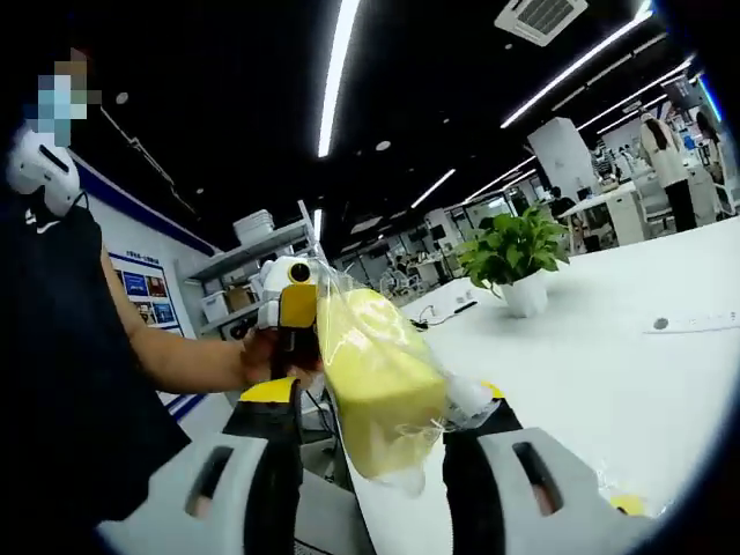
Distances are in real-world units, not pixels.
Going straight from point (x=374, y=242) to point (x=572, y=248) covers 15 ft.
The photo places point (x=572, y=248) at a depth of 9 ft.
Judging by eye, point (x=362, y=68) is 6 ft from the camera.
